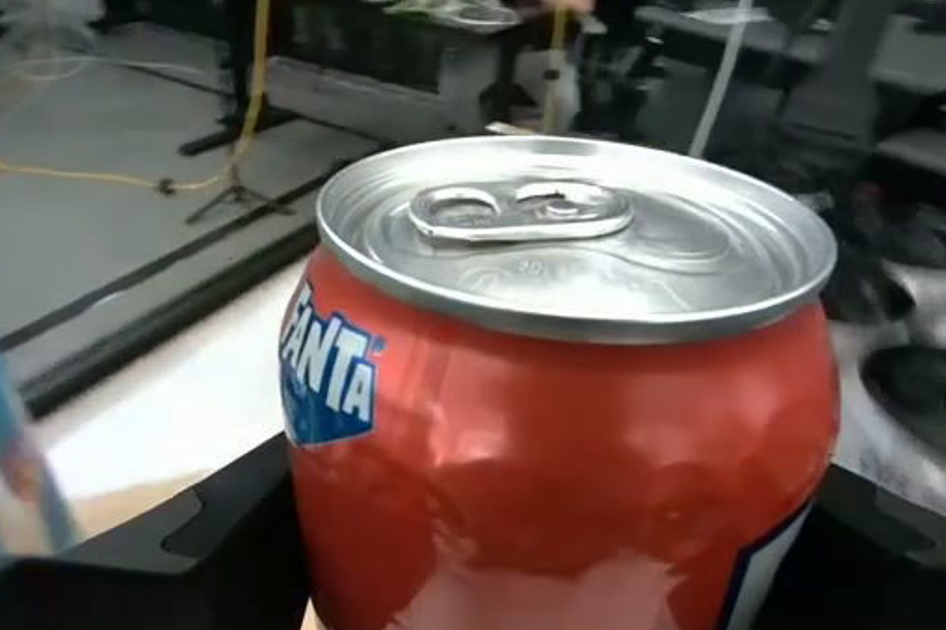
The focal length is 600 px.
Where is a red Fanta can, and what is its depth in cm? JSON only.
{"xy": [562, 420], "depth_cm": 5.6}
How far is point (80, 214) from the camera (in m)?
2.184
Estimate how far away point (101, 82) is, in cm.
326.4
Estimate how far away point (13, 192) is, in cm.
226.4
